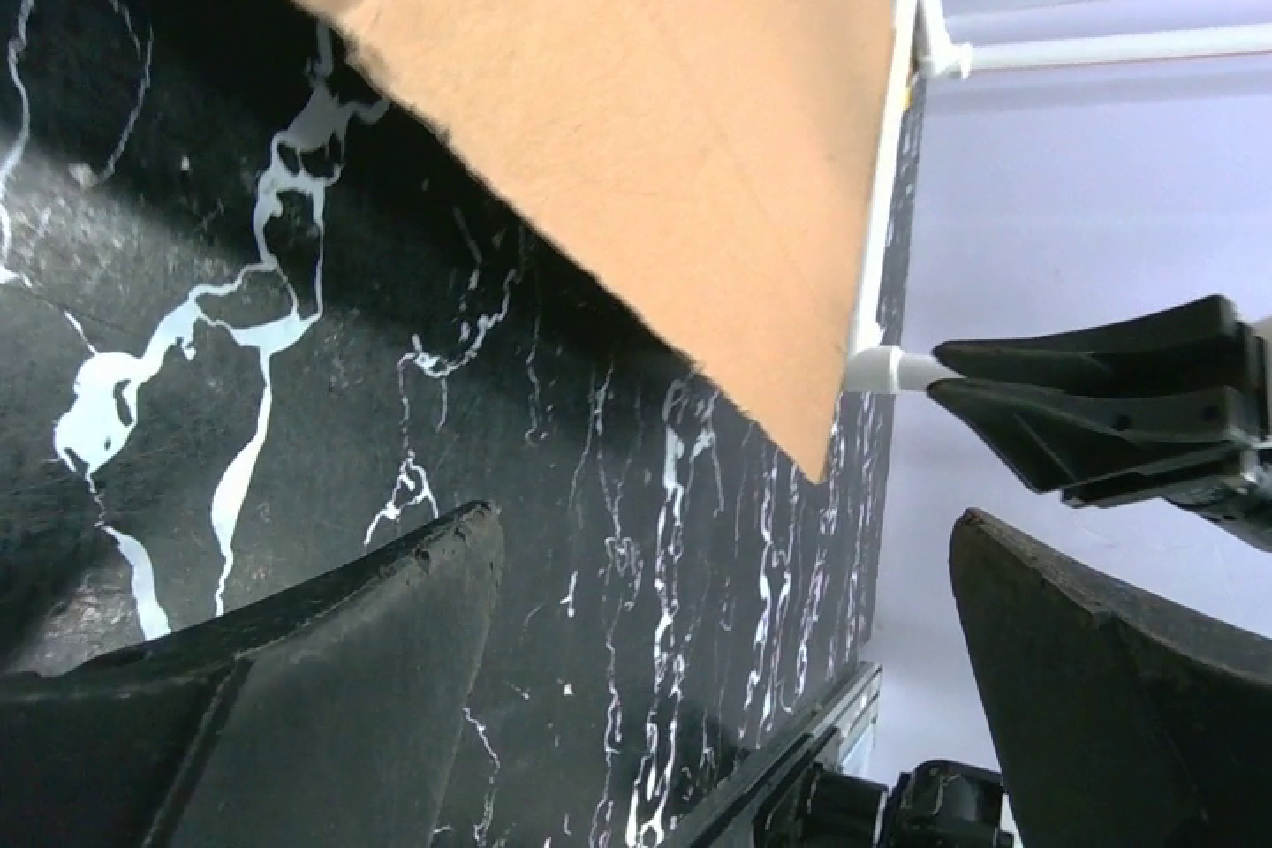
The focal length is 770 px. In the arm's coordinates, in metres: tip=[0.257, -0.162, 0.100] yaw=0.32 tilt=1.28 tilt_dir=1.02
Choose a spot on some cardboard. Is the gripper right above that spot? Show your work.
Cardboard: at (663, 122)
Going straight down, the gripper lands at: (371, 475)
Error right in the image ≈ 0.032 m
Error up in the image ≈ 0.080 m
Image right, in the arm's axes = (cos(yaw), sin(yaw)) = (cos(0.32), sin(0.32)) = (0.949, 0.315)
Image up, in the arm's axes = (-sin(yaw), cos(yaw)) = (-0.315, 0.949)
Move = error right · image right + error up · image up = 0.032 · (0.949, 0.315) + 0.080 · (-0.315, 0.949) = (0.005, 0.086) m
New position = tip + move = (0.257, -0.162) + (0.005, 0.086) = (0.262, -0.076) m
Length of the move = √(0.005² + 0.086²) = 0.086 m
Lined up (within 0.02 m)? 0.086 ≥ 0.02, so no
